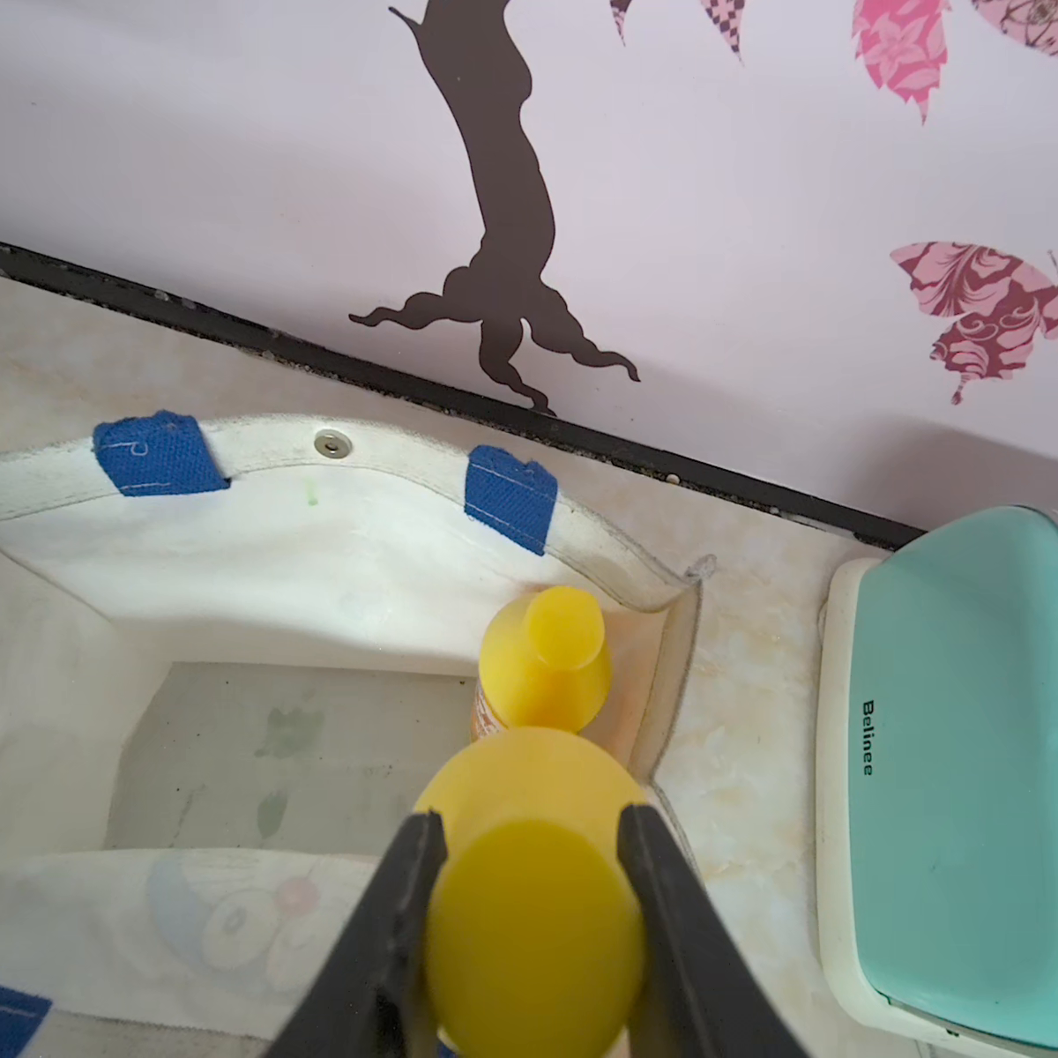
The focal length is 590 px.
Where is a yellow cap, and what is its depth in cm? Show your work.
Position in the image: (534, 920)
Edges: (432, 893), (632, 892)
Span in pixels = sqrt((632 - 432)**2 + (893 - 892)**2) = 200 px
Physical span ~ 2.5 cm
Depth = focal length * physical span / span in pixels = 590 * 2.5 / 200 = 7.4 cm
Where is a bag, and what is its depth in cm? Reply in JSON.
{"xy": [11, 813], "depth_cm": 25.3}
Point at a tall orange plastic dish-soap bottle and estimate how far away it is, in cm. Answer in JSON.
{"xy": [547, 670], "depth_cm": 20.2}
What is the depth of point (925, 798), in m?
0.323
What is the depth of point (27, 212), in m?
0.516
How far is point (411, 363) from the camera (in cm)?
55.1
